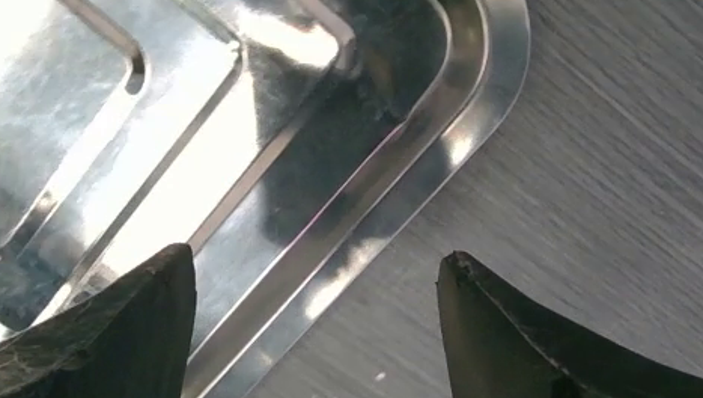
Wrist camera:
* **viewer distance to the surface at 417,186:** 8in
* **camera-to-surface at 375,358 distance:** 9in
* **the surface at 593,154 depth from viewpoint:** 8in
* **the surface at 285,349 camera depth:** 8in
* **camera-to-surface at 655,139 distance:** 8in
* **real distance the surface at 211,8 to the surface at 375,358:** 5in
* **depth reading for the surface at 211,8:** 7in
